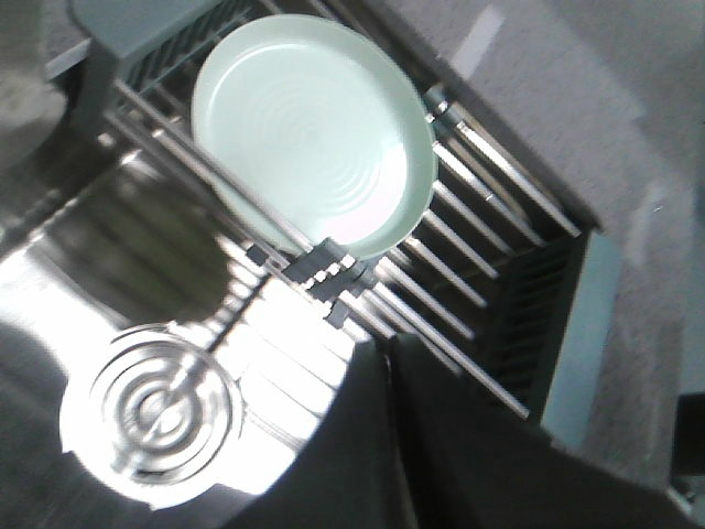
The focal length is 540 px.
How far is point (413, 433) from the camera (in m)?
0.080
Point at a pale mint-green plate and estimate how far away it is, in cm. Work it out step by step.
Location: (311, 131)
Edge pixels: (225, 38), (419, 219)
Size in the image = √((419 - 225)² + (219 - 38)²) = 265 px
Actual size ≈ 18.4 cm
Depth = focal length · actual size / size in the image = 540 · 18.4 / 265 = 37.5 cm
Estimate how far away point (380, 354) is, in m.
0.105
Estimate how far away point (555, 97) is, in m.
0.487
